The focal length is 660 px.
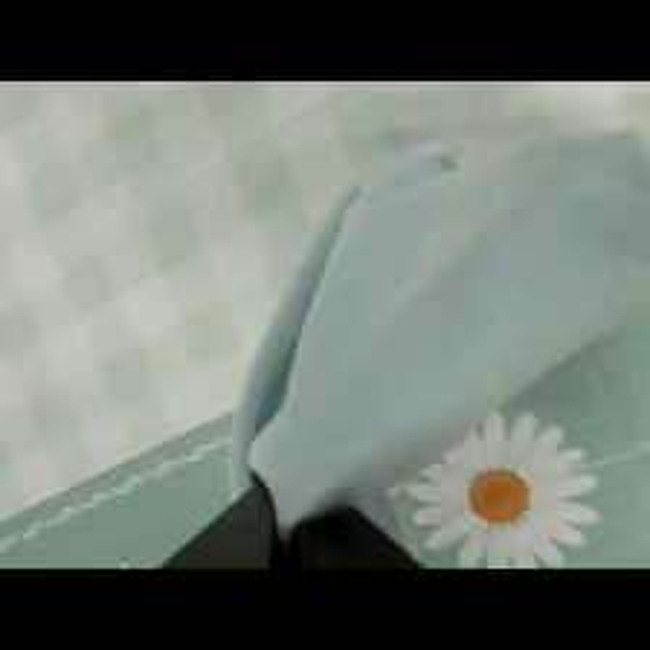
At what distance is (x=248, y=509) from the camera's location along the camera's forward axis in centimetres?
16.4

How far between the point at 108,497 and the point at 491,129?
414mm

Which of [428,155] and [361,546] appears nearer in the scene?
[361,546]

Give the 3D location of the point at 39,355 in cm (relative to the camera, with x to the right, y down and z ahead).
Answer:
(-20.8, -0.5, 57.1)

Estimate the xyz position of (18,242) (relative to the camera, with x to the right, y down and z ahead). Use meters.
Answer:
(-0.222, -0.100, 0.561)

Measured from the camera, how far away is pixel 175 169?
51.3cm

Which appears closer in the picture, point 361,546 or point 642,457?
point 361,546

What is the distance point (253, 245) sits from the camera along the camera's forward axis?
0.51 m

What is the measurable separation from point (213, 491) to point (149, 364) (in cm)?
11.6

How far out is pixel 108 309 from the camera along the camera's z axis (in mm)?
547

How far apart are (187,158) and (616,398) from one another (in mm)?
351

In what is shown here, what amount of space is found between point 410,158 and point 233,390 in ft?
0.71

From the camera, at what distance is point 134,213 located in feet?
1.73

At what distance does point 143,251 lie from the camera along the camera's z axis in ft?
1.74

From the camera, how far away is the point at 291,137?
485 mm

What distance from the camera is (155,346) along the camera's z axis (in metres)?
0.54

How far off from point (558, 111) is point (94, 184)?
34.5 cm

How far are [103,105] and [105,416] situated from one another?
0.820 ft

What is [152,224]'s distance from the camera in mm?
526

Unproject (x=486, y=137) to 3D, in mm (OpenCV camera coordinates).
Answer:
(136, -150, 446)

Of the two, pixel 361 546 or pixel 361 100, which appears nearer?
pixel 361 546
